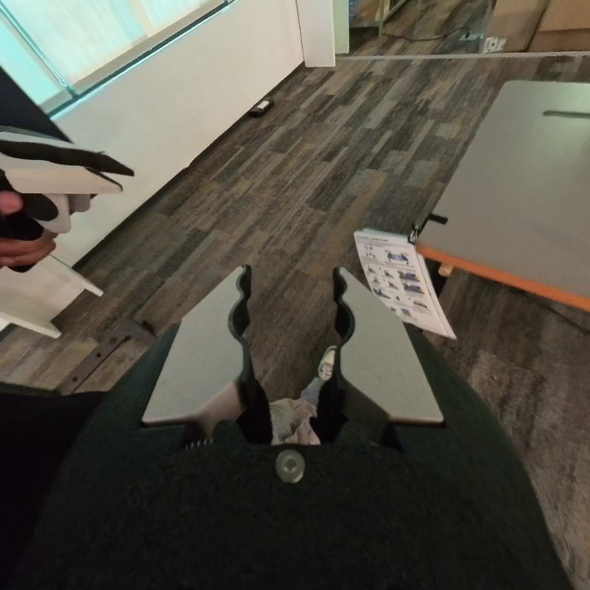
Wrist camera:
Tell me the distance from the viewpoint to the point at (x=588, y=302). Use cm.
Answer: About 44.9 centimeters from the camera.
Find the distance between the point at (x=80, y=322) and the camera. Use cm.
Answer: Roughly 165.5 centimeters.
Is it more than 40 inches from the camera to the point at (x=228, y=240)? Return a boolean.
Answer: True
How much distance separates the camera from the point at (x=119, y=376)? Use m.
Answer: Estimated at 1.386 meters.
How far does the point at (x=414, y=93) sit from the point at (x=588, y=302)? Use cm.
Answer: That's roughly 260.5 centimeters.
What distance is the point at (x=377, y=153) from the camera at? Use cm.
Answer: Its depth is about 190.9 centimeters.
